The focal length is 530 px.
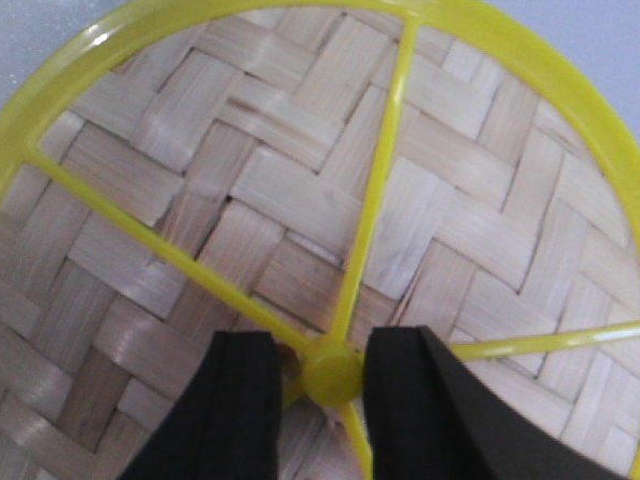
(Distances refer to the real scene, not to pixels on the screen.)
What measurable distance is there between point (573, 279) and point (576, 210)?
0.019 m

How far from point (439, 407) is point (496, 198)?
0.072 m

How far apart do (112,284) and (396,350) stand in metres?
0.074

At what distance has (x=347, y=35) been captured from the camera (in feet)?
0.484

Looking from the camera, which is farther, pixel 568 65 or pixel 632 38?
pixel 632 38

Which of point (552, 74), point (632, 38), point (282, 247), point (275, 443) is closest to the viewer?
point (275, 443)

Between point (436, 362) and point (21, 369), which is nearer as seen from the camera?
point (436, 362)

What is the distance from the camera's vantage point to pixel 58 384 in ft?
0.454

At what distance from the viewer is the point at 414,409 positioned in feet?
0.298

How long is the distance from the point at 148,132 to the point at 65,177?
2.5cm

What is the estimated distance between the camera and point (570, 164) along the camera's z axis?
152mm

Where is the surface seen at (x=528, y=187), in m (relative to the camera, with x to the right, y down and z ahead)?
(0.057, -0.014, 0.147)

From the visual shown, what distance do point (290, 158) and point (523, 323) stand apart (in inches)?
2.97

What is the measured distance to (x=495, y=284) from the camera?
14.2 centimetres

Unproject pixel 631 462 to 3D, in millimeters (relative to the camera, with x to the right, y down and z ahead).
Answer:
(90, 64, 158)

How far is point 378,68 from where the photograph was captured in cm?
14.6

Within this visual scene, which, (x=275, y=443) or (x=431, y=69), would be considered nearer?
(x=275, y=443)

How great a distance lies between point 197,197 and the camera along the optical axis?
0.445 ft

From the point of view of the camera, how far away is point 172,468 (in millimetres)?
75

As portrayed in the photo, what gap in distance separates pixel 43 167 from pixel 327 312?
85 millimetres

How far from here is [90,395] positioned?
0.449 ft

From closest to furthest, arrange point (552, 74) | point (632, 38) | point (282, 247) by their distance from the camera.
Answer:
point (282, 247) < point (552, 74) < point (632, 38)

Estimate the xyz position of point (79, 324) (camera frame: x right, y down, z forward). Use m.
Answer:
(-0.061, 0.022, 0.137)
